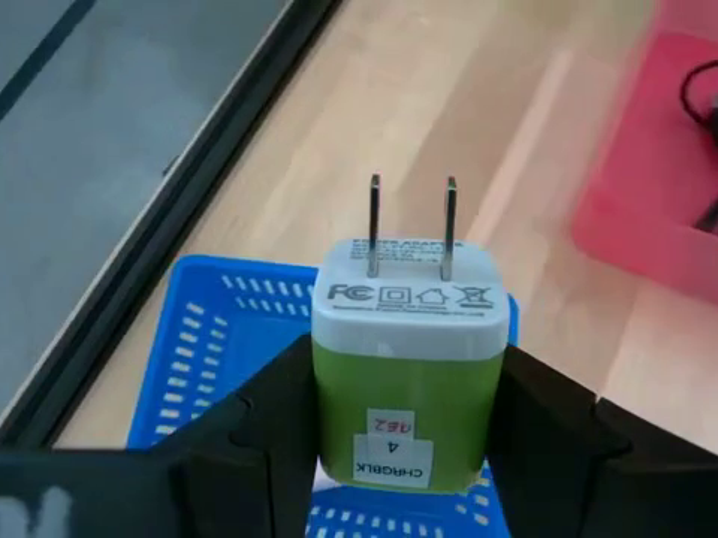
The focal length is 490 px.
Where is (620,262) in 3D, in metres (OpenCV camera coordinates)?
(0.136, -0.003, 0.257)

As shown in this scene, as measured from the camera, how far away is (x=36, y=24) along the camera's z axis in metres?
1.512

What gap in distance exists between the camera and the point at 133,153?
4.314 feet

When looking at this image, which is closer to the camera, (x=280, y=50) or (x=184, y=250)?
(x=184, y=250)

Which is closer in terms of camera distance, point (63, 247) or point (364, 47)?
point (364, 47)

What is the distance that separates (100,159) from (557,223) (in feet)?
4.461

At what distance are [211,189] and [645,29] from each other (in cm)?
29.6

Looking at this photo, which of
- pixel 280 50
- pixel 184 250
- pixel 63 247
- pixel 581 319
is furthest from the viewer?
pixel 63 247

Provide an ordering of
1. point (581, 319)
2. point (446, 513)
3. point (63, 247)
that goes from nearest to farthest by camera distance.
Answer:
1. point (446, 513)
2. point (581, 319)
3. point (63, 247)

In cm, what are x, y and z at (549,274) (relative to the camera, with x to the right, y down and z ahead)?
(10.3, 0.3, 26.7)

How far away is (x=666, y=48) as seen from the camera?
1.020 feet

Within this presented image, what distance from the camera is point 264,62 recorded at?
0.302 m

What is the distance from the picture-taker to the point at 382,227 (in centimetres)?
27.9

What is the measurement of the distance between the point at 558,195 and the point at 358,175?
0.116 m

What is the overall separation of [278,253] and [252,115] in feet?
0.299

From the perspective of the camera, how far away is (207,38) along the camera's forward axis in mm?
1423

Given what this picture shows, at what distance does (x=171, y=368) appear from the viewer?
0.214 m

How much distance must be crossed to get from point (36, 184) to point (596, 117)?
57.21 inches

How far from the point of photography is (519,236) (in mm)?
276

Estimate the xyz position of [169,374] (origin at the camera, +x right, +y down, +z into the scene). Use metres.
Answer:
(-0.085, 0.047, 0.213)

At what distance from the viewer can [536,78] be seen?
1.019 feet

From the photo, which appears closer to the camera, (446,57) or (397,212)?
(397,212)

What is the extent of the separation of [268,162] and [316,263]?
0.245 feet
